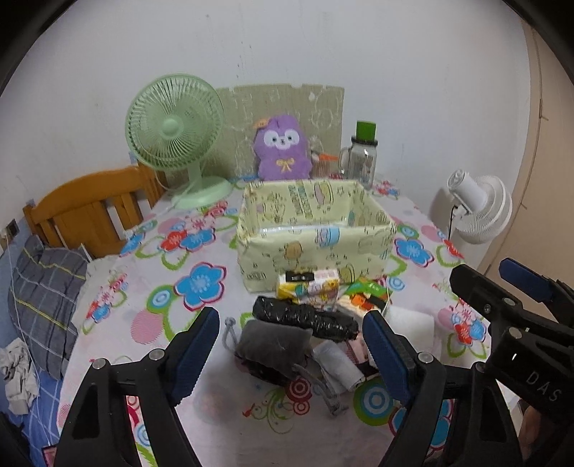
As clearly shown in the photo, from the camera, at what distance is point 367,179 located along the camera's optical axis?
0.542m

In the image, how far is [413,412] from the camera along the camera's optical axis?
44 mm

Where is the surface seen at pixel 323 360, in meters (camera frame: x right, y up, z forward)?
(0.036, -0.114, 0.211)

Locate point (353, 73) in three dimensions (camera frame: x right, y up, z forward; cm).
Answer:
(18.8, 51.8, 46.8)

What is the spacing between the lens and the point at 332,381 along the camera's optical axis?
0.195 metres

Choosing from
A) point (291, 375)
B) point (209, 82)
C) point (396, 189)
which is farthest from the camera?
point (396, 189)

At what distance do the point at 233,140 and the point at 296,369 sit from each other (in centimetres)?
61.0

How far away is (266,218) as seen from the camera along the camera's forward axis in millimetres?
388

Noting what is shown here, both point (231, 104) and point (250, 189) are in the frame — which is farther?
point (231, 104)

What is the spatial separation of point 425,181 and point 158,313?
35.91 inches

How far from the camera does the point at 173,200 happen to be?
51.7 centimetres

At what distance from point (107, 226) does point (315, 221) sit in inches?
31.58

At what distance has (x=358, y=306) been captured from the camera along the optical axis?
9.36 inches

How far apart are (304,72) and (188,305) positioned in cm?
62.8

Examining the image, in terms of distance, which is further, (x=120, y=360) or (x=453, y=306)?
(x=453, y=306)

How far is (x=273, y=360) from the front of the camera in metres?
0.181

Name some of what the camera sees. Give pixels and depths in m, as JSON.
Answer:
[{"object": "yellow tissue pack", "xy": [309, 284], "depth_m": 0.252}, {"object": "grey drawstring pouch", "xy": [274, 341], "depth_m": 0.195}, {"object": "white roll", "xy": [339, 366], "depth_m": 0.200}, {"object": "green lid", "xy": [366, 130], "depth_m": 0.472}, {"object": "purple plush", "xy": [283, 149], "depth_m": 0.508}, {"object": "open pale yellow patterned box", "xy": [316, 244], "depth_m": 0.246}]

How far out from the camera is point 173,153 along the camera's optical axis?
0.375 meters
